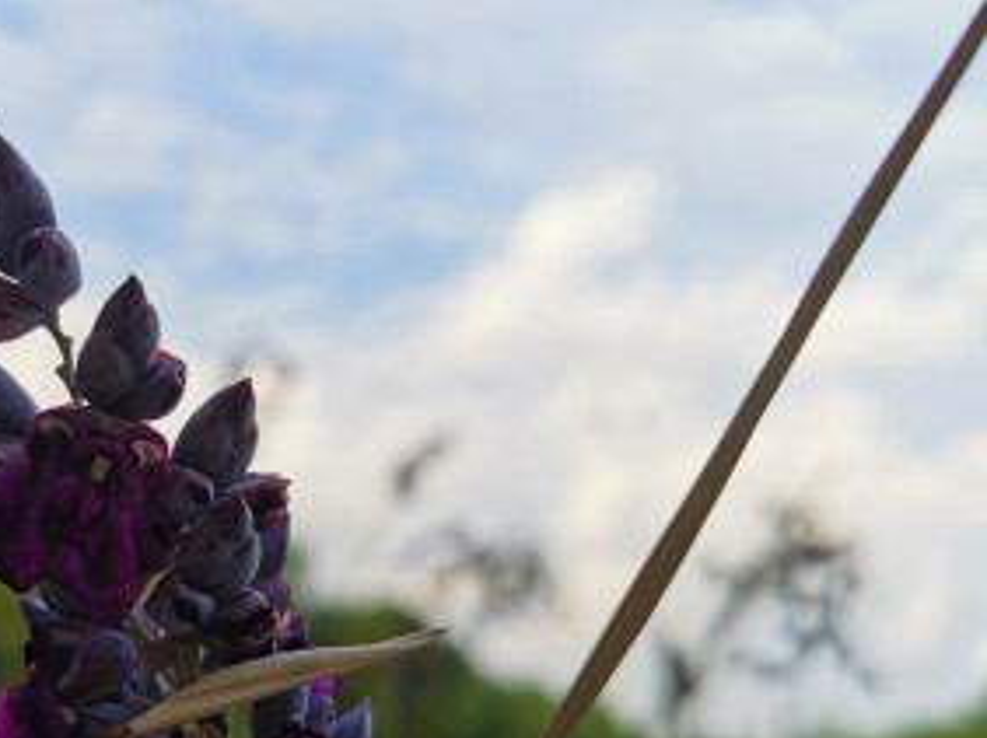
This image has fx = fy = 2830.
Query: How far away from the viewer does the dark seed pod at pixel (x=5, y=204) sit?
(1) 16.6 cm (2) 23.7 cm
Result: 2
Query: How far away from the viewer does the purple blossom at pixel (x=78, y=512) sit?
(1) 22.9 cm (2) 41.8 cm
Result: 1
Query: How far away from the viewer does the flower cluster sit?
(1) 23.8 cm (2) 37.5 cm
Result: 1
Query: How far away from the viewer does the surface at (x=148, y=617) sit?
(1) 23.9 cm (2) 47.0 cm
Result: 1
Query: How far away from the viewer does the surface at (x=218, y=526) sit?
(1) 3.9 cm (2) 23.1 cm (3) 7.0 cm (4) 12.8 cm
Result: 2
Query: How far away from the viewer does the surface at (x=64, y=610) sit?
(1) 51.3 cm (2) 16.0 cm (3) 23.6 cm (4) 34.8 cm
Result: 3
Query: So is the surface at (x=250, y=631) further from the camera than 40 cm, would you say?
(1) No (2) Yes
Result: 1
